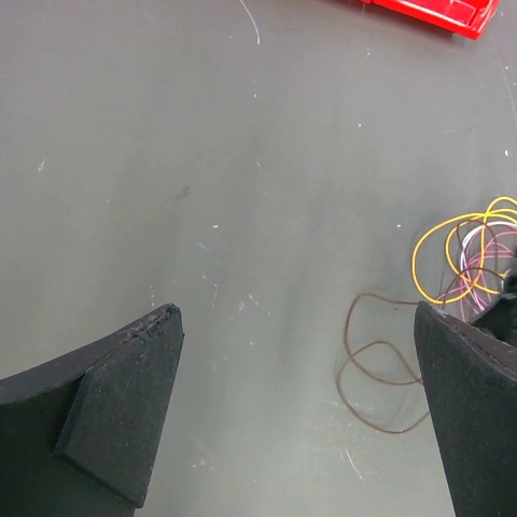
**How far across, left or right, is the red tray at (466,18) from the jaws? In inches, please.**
My estimate is 6.8 inches to the right.

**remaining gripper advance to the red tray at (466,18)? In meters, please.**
Approximately 0.383 meters.

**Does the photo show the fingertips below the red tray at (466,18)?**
Yes.

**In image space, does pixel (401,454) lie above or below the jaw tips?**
In the image, pixel (401,454) is below the jaw tips.

